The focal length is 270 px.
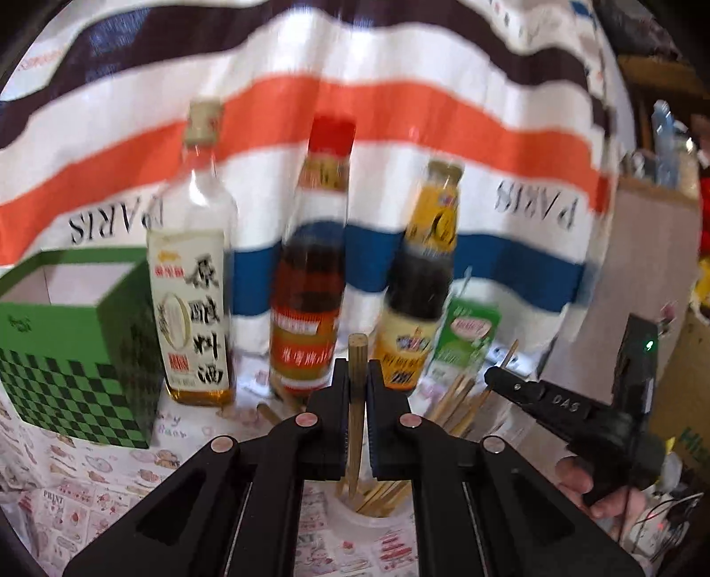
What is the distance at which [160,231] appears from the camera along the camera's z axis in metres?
0.147

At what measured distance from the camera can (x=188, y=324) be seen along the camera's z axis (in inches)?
6.97

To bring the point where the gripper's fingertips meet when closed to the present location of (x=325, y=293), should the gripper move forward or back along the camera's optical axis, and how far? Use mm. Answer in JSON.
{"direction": "forward", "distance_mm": 85}

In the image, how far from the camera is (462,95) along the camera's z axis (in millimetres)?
193

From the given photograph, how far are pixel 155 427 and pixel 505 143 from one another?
467 mm

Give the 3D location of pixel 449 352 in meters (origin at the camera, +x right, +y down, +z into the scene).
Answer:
(0.115, 0.067, 0.310)

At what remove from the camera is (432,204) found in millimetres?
216

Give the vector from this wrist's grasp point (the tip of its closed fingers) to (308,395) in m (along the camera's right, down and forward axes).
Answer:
(-0.043, 0.059, 0.113)

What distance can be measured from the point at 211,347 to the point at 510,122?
39.4cm

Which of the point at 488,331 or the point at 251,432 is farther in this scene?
the point at 488,331

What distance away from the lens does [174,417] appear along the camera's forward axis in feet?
0.614

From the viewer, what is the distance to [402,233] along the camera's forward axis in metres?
0.239

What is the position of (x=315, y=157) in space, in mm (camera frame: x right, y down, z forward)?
(-28, -102, 180)

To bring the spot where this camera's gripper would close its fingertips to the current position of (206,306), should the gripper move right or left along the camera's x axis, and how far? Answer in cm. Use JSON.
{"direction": "left", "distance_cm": 10.7}

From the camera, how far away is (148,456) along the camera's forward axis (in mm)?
171

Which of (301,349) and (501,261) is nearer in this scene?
(301,349)

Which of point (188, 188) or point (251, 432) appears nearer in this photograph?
point (188, 188)

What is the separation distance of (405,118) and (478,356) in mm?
267

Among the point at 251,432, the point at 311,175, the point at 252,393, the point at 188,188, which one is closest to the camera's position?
the point at 188,188

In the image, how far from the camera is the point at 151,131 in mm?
163

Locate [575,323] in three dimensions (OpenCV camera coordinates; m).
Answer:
(0.321, 0.039, 0.296)

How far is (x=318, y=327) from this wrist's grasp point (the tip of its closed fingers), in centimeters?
9.2

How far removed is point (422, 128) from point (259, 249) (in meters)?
0.174

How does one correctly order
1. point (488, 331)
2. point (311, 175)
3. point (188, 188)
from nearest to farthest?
point (188, 188) → point (311, 175) → point (488, 331)

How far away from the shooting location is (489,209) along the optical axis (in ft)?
0.941

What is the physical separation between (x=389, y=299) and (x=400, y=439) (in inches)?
7.39
